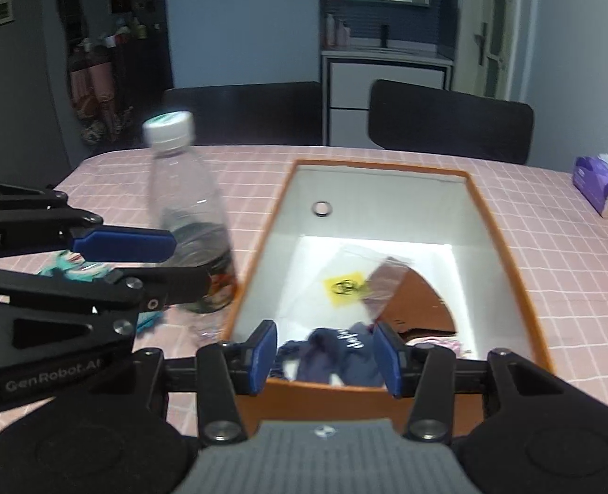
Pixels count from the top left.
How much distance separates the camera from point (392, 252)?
approx. 17.8 inches

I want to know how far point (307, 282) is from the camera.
approx. 16.4 inches

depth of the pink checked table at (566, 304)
approx. 13.9 inches

